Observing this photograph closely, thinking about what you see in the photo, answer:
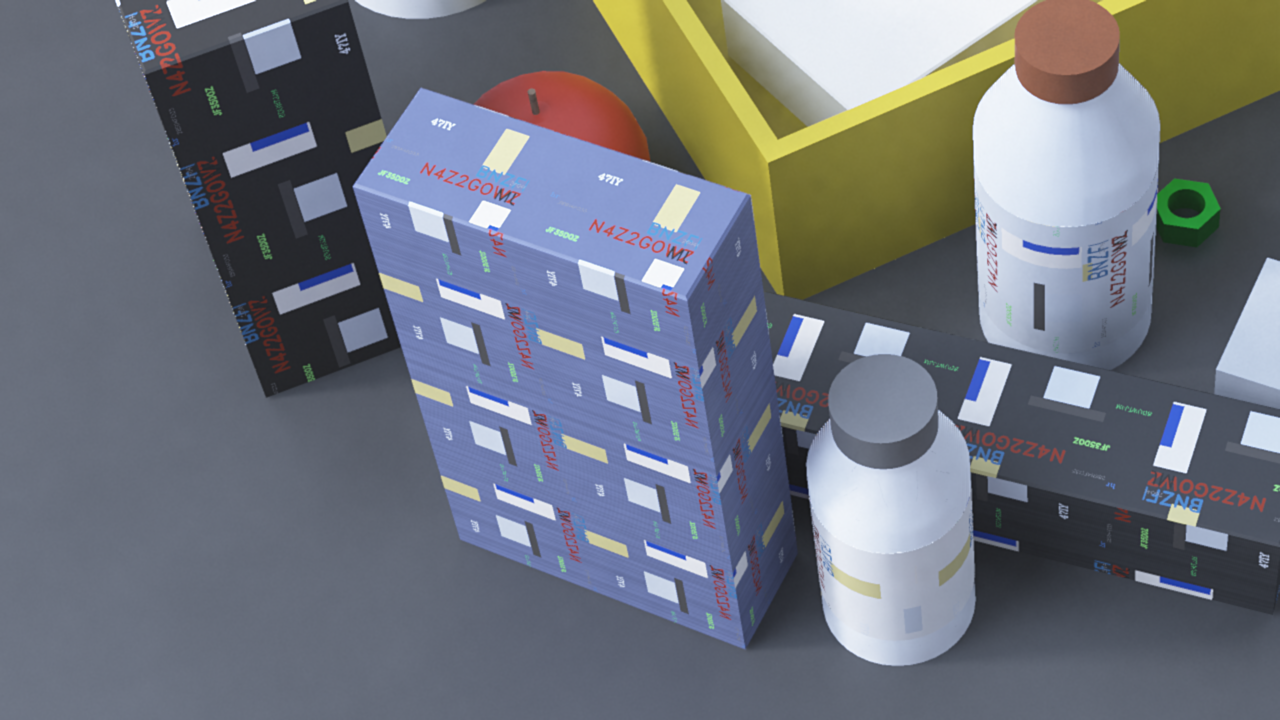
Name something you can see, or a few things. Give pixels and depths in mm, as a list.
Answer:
- box [587,360]: 801 mm
- bottle [1066,192]: 865 mm

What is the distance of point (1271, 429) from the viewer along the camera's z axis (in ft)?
2.868

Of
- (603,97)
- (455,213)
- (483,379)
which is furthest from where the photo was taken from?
(603,97)

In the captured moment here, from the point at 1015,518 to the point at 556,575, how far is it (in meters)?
0.143

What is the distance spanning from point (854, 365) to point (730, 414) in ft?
0.126

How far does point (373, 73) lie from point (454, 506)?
205 millimetres

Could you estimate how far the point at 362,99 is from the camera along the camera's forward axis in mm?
881

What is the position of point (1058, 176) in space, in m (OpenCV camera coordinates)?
(0.122, -0.054, 0.863)

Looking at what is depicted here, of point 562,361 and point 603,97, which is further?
point 603,97

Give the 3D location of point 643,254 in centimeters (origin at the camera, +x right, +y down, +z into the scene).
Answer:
(0.1, -2.7, 76.2)

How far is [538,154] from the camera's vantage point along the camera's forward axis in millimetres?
785

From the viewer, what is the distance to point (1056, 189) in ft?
2.838

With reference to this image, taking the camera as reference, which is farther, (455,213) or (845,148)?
(845,148)

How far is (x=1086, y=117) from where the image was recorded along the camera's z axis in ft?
2.805

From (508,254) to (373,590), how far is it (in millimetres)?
185

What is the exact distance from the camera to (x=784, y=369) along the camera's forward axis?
907 mm

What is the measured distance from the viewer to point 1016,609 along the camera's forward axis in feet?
2.933

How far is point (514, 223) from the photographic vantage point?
773mm
